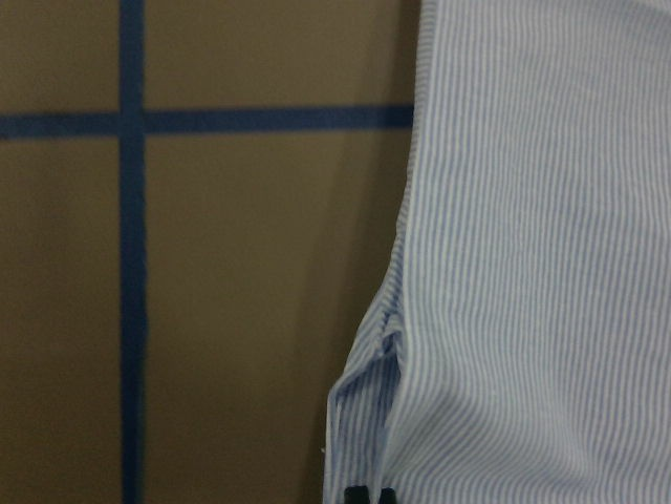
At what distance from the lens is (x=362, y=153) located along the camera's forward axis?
20.2cm

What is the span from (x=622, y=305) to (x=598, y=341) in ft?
0.059

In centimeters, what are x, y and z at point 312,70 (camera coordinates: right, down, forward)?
(-1.0, -7.7, 20.4)

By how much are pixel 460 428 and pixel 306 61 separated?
0.511 ft

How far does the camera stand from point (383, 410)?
0.546 feet

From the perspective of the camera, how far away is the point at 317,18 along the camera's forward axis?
0.207 meters

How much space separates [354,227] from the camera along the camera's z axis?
0.197 m

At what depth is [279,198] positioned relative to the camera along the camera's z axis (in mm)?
196

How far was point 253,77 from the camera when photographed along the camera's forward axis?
0.660 ft

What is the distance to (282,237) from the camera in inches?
7.64

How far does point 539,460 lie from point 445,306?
65 mm

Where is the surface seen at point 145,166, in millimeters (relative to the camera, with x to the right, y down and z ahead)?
(-75, -35, 193)

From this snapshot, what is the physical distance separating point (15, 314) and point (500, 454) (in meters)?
0.185

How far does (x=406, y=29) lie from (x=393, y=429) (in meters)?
0.164

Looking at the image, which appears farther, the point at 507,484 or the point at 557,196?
the point at 557,196

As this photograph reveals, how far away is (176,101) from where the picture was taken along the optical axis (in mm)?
197

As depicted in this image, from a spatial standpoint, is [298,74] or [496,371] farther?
[298,74]

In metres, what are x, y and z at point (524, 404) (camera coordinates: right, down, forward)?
(0.069, 0.055, 0.177)

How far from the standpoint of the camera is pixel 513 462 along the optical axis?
6.83 inches

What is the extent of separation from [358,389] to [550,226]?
0.102m
